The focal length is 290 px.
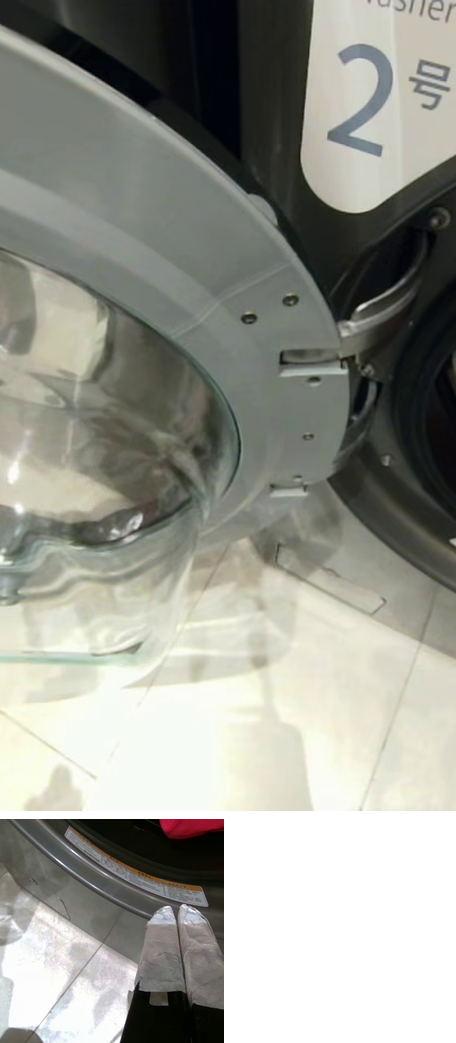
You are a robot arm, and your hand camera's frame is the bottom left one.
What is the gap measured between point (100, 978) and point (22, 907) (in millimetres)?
283

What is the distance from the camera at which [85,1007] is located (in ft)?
2.292

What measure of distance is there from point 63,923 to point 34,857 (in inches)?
10.76

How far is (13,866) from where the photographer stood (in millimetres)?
672

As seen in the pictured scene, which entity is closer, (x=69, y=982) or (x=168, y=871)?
(x=168, y=871)

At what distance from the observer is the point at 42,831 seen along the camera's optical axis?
47.1 centimetres

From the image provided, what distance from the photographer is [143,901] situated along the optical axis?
449mm

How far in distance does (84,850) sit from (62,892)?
5.59 inches

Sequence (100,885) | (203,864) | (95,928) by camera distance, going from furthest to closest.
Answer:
(95,928) → (100,885) → (203,864)

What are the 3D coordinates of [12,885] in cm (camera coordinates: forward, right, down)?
(82.7, -26.5, -12.4)

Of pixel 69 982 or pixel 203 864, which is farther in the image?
pixel 69 982

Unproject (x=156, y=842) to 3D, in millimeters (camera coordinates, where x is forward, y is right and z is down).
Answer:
(410, 64, -128)

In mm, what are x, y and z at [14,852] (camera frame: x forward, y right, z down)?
(586, -186, -151)

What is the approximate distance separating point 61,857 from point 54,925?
323mm

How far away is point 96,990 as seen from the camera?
0.712 m

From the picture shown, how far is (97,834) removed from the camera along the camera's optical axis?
0.412m

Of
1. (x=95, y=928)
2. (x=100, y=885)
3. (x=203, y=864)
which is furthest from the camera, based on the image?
(x=95, y=928)

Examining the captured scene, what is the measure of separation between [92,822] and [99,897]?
12.6 cm

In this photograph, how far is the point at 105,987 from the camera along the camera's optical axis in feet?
2.341

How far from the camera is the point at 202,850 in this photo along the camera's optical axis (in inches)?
14.61

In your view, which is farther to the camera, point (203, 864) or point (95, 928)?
point (95, 928)

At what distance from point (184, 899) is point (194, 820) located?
0.368 feet

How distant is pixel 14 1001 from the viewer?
71.1cm
